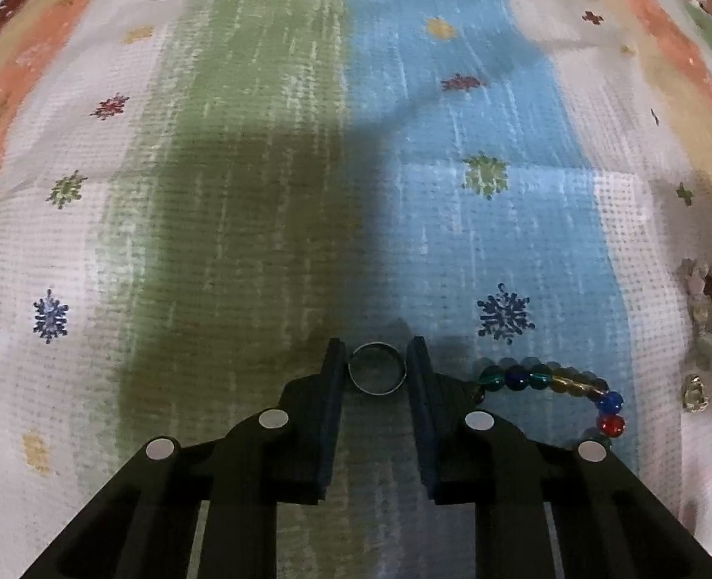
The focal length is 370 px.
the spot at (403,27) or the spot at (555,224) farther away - The spot at (403,27).
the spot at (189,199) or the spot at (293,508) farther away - The spot at (189,199).
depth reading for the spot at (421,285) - 13 centimetres.
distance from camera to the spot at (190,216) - 13 centimetres.
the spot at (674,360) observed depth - 12 centimetres.
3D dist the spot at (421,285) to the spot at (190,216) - 9 centimetres.
